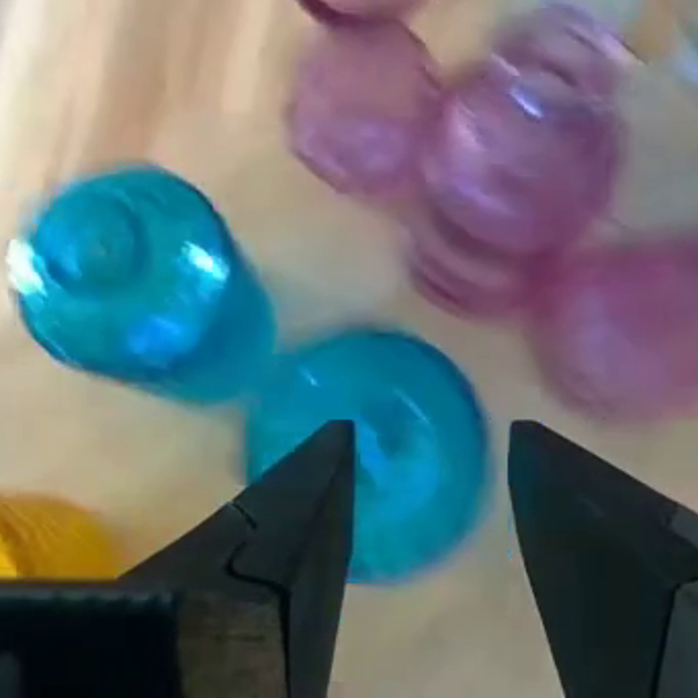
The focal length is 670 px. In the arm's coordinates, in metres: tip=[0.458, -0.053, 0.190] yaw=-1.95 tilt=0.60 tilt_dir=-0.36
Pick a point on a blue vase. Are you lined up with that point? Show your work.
Blue vase: at (138, 289)
Going straight down, the gripper lands at: (424, 471)
Gap right in the picture ≈ -0.076 m
Gap up in the picture ≈ 0.047 m
Picture right, in the arm's axes = (cos(yaw), sin(yaw)) = (cos(-1.95), sin(-1.95)) = (-0.370, -0.929)
Picture up, in the arm's axes = (-sin(yaw), cos(yaw)) = (0.929, -0.370)
Move = gap right × picture right + gap up × picture up = -0.076 × (-0.370, -0.929) + 0.047 × (0.929, -0.370) = (0.072, 0.053) m
Target = tip + move = (0.458, -0.053) + (0.072, 0.053) = (0.530, 0.000) m
Distance to move = √(0.072² + 0.053²) = 0.089 m
Lined up (within 0.02 m)? 0.089 ≥ 0.02, so no
